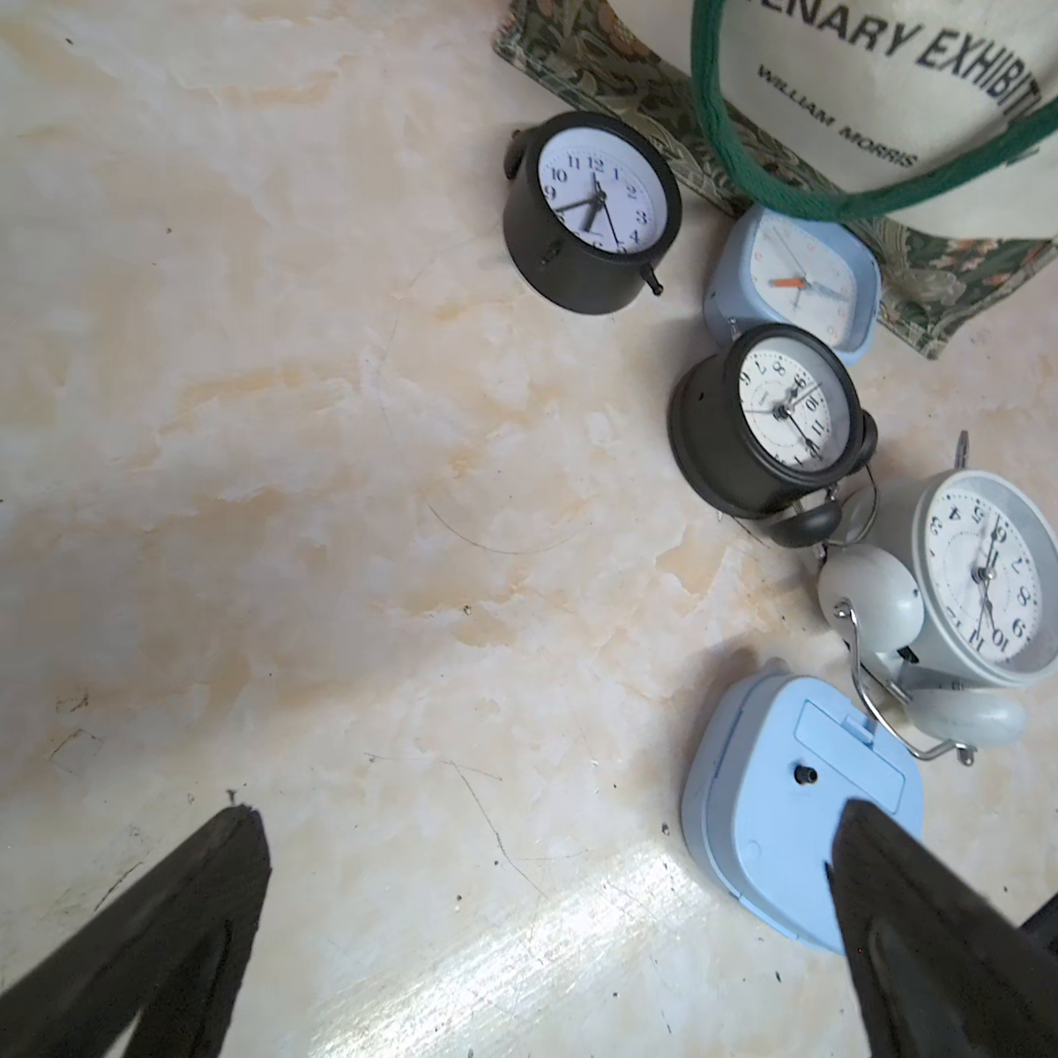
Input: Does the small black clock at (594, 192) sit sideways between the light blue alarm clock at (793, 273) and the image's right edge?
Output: No
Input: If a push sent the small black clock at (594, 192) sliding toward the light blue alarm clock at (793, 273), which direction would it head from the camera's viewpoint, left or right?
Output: Right
